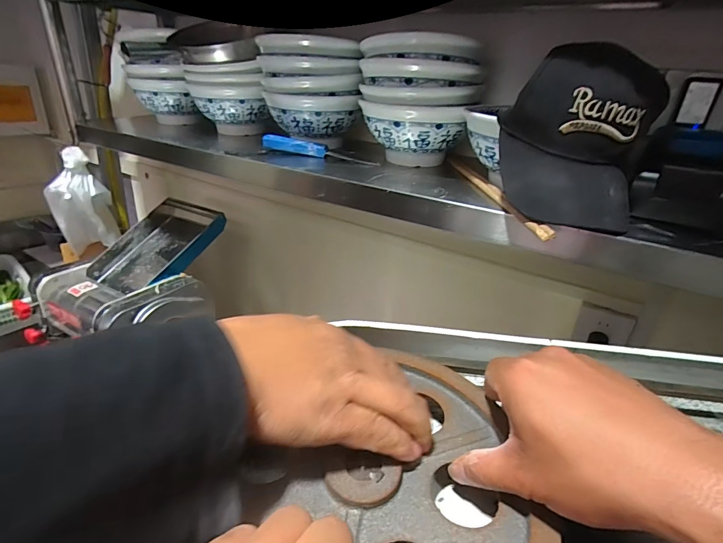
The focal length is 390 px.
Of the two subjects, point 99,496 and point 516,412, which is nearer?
point 99,496

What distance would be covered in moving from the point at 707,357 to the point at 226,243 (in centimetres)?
113.2

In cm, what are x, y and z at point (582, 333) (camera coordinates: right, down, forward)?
(42.0, 11.8, 73.6)

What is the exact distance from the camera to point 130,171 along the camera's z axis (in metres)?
1.331

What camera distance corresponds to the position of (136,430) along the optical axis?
0.159 metres

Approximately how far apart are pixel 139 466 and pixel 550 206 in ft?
1.373

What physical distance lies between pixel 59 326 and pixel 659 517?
108.0cm

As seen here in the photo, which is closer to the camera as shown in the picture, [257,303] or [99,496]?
[99,496]

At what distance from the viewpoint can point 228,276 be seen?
4.049 feet

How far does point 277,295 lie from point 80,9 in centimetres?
83.7

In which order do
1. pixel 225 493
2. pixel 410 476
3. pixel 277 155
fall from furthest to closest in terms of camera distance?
pixel 277 155, pixel 410 476, pixel 225 493

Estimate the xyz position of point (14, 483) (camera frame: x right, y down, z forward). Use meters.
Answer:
(-0.114, 0.070, 0.127)

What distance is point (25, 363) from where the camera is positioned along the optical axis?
0.479ft

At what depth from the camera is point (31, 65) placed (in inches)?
50.82

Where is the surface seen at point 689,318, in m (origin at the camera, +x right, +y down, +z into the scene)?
(0.539, 0.078, 0.637)

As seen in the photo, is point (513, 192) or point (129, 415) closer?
point (129, 415)

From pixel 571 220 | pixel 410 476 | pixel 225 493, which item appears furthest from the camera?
pixel 571 220

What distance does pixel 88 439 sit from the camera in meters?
0.146

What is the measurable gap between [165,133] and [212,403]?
0.956 metres

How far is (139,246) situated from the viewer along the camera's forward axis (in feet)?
3.319

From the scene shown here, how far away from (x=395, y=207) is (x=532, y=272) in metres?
0.404

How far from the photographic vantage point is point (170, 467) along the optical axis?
168mm

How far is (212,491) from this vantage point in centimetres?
18.8
